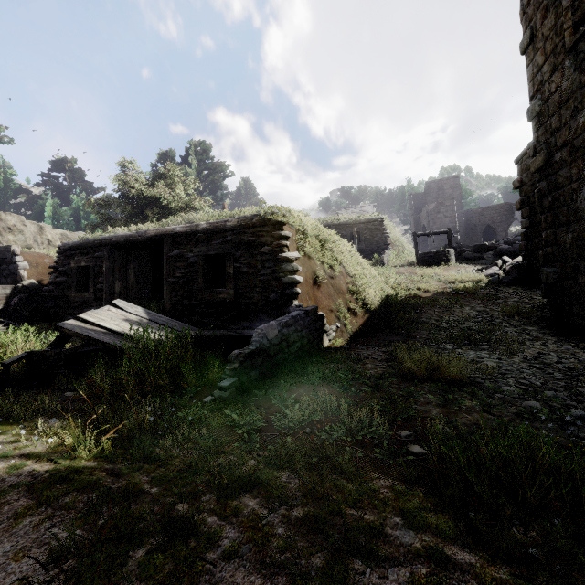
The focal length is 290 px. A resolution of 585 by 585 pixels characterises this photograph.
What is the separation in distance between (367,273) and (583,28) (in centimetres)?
674

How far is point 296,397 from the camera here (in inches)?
148

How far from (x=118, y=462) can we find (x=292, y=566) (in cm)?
166

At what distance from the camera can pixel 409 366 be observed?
166 inches

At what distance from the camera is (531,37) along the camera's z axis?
23.1 feet

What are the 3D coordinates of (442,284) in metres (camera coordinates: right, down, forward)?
(6.19, -0.32, 12.04)

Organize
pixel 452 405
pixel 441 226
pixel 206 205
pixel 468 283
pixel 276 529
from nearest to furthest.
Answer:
pixel 276 529 < pixel 452 405 < pixel 468 283 < pixel 206 205 < pixel 441 226

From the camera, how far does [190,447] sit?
99.9 inches

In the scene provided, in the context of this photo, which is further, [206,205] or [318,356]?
[206,205]

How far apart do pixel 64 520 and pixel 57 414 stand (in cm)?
199

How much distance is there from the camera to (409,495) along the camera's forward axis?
1996mm

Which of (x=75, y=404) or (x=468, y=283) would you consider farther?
(x=468, y=283)

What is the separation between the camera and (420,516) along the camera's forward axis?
5.89 feet

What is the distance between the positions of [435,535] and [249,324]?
507 centimetres

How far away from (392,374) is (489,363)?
77.1 inches

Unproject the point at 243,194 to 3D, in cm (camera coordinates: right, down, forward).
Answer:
(-995, -1999, 5950)

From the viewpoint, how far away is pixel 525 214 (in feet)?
36.7

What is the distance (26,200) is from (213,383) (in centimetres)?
4299

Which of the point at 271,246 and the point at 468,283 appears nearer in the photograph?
the point at 271,246

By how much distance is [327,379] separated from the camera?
164 inches

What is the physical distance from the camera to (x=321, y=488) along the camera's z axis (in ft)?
6.32

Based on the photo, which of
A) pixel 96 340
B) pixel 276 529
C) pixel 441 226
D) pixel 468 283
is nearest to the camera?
pixel 276 529

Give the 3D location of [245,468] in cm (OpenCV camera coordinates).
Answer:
(-37, 138, 230)
